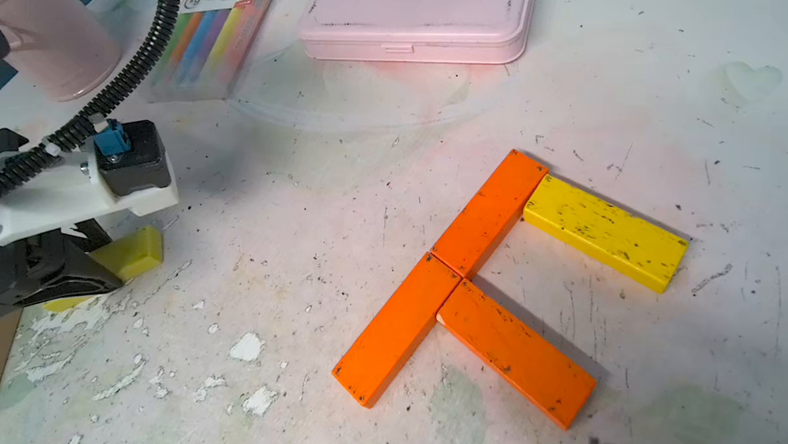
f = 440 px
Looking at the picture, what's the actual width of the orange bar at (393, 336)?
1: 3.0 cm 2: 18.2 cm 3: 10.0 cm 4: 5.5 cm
1: 3.0 cm
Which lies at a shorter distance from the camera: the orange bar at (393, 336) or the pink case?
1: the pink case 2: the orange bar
2: the orange bar
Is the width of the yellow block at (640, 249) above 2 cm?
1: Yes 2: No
1: Yes
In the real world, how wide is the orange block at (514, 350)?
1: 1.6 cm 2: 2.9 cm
2: 2.9 cm
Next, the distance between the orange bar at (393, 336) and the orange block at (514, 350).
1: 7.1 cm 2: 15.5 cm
1: 7.1 cm
